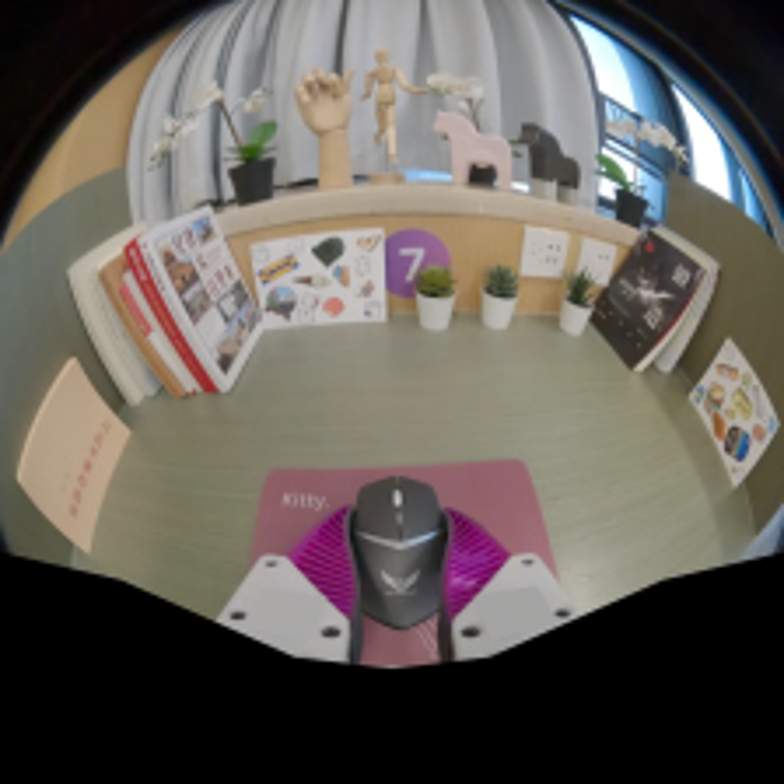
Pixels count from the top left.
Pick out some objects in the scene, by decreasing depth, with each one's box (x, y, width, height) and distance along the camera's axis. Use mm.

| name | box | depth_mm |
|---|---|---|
| sticker sheet | [252, 228, 136, 101] | 448 |
| small potted plant | [560, 270, 35, 66] | 445 |
| small potted plant | [416, 266, 39, 66] | 437 |
| small potted plant | [483, 266, 35, 63] | 434 |
| white wall socket | [522, 228, 48, 52] | 429 |
| white wall socket | [578, 238, 38, 49] | 426 |
| pink horse figurine | [434, 112, 77, 77] | 384 |
| small potted plant | [150, 84, 126, 119] | 370 |
| book | [130, 206, 132, 186] | 296 |
| pink mouse pad | [252, 458, 304, 210] | 262 |

